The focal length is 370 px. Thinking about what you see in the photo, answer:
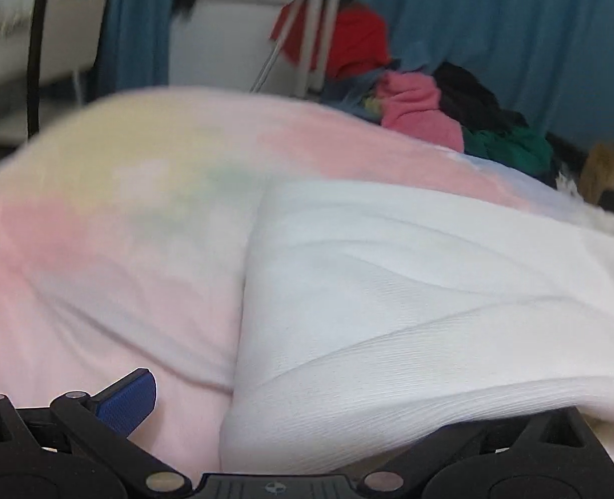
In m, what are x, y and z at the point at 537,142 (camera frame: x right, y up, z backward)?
(0.745, 0.358, -1.000)

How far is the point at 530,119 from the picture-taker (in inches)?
52.01

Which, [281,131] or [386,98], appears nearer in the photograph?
[281,131]

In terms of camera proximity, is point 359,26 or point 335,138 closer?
point 335,138

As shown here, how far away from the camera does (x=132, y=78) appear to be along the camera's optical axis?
1479mm

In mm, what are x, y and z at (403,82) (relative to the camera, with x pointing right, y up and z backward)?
(338, 576, -1166)

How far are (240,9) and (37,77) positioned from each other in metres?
0.909

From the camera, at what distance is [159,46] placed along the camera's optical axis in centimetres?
142.1

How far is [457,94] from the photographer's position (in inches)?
45.17

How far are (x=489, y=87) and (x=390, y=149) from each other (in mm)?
1169

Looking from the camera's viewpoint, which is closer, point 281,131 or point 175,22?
point 281,131

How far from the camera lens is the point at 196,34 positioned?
4.700 feet

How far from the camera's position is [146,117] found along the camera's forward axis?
42.9cm

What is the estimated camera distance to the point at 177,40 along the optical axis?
4.773 ft

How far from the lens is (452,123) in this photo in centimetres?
108.2

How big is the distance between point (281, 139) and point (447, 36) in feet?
3.957

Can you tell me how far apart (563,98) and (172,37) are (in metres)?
1.757
